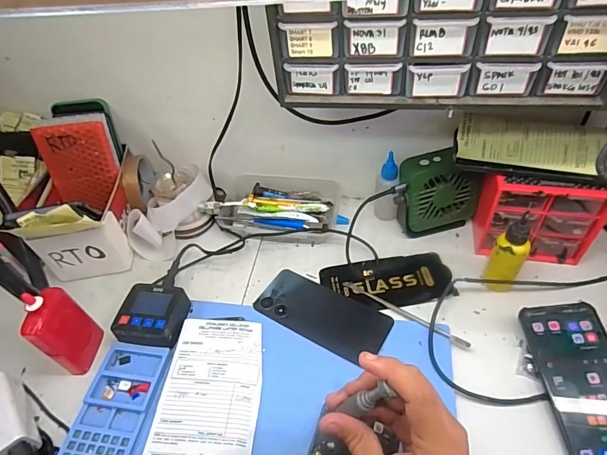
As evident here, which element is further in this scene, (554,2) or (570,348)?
(570,348)

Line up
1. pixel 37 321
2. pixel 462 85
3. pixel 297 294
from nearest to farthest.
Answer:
pixel 462 85 < pixel 37 321 < pixel 297 294

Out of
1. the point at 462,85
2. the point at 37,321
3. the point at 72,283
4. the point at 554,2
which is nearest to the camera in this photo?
the point at 554,2

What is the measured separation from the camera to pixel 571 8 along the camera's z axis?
0.296 meters

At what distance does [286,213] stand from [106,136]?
0.264 metres

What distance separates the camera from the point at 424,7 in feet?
1.026

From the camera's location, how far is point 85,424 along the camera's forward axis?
16.26 inches

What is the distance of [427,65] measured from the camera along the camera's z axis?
34.4cm

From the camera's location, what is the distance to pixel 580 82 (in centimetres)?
33.3

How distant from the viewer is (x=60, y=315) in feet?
1.395

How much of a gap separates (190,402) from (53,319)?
165mm

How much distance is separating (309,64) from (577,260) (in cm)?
40.9

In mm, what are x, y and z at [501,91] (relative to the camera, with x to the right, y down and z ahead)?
(173, -119, 349)

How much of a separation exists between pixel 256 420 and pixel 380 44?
0.372 metres

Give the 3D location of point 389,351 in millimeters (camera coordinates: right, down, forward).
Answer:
(96, 137, 443)

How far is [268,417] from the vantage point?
1.335ft

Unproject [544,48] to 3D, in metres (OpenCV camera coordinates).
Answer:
(0.193, -0.144, 0.320)

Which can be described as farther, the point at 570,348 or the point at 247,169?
the point at 247,169

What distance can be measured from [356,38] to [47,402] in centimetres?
49.6

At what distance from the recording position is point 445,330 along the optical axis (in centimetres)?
45.5

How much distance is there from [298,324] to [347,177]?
22.8 cm

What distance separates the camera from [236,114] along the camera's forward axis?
556mm

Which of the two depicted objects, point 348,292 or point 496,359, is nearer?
point 496,359
